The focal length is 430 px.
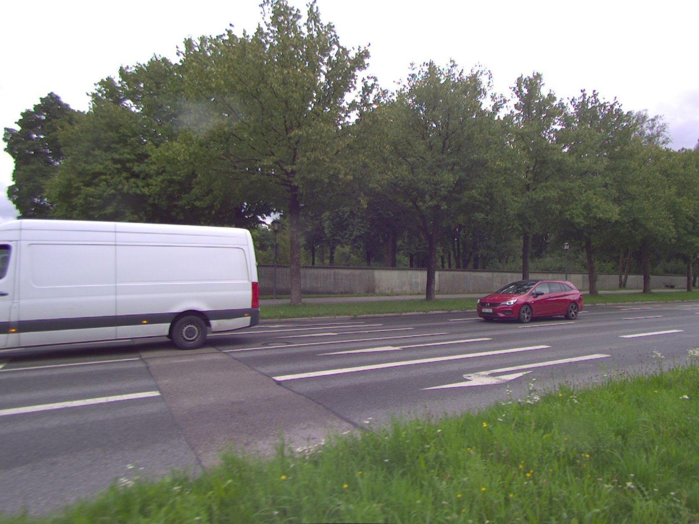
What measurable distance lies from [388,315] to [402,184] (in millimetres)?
5811

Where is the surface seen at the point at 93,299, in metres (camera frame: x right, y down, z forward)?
(-4.91, 0.69, 8.28)

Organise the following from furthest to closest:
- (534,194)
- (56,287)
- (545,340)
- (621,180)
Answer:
(621,180), (534,194), (545,340), (56,287)

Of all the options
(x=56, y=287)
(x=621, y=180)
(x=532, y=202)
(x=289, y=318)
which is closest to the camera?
(x=56, y=287)

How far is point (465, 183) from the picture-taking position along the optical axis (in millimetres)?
20114

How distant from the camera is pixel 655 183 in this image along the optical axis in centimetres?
3524

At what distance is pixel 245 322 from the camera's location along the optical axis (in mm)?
9727

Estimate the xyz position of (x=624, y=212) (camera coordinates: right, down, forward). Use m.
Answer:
(17.30, -2.96, 26.98)

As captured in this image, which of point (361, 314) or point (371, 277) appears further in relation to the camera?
point (371, 277)

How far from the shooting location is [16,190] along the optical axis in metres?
27.8

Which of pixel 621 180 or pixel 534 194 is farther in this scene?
pixel 621 180

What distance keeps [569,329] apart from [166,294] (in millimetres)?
10264

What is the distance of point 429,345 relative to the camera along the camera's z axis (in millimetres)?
9304

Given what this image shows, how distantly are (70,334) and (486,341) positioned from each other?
8.55 metres

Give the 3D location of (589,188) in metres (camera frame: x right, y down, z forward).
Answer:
(15.32, -4.50, 27.42)

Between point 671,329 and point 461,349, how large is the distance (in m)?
7.40

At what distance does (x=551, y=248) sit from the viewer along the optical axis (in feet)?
199

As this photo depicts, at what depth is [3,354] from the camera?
8563mm

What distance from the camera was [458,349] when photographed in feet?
28.4

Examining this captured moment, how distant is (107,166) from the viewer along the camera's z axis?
21503 mm

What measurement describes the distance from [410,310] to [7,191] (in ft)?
87.5

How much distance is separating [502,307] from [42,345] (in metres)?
13.1

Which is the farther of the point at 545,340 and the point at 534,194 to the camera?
the point at 534,194
